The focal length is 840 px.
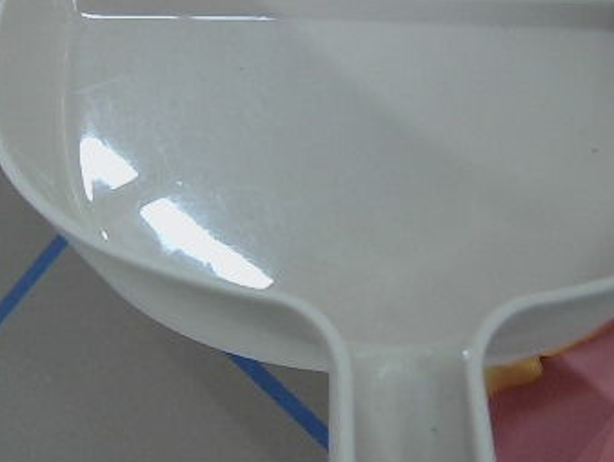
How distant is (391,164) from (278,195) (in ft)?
0.122

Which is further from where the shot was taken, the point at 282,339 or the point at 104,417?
the point at 104,417

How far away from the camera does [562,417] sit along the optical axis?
471 mm

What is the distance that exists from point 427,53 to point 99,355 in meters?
0.343

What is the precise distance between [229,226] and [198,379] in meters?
0.286

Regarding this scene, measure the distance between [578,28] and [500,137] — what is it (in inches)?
2.11

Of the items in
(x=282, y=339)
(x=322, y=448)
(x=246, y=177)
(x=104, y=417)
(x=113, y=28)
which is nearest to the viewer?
(x=282, y=339)

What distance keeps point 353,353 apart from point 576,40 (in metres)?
0.171

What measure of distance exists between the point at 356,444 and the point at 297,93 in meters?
0.148

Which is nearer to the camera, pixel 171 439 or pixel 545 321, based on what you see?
pixel 545 321

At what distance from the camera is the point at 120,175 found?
10.35 inches

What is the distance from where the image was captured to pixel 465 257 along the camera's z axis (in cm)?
25.4

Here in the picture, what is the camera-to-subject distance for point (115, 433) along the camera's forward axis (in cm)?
53.4

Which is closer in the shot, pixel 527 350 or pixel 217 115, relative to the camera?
pixel 527 350

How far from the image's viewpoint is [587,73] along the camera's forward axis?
0.912ft

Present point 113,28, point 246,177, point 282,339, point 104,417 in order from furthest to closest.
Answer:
point 104,417
point 113,28
point 246,177
point 282,339

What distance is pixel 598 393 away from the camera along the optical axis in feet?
1.533

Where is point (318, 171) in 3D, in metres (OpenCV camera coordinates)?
(0.004, -0.019, 0.267)

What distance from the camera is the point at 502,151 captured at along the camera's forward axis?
0.879ft

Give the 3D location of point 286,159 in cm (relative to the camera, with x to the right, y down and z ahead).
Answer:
(-0.7, -2.3, 26.8)

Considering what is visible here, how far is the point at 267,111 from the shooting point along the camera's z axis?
27.5 centimetres

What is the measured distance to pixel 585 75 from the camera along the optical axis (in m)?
0.278

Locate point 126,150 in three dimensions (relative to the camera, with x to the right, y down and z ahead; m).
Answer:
(-0.056, -0.025, 0.267)
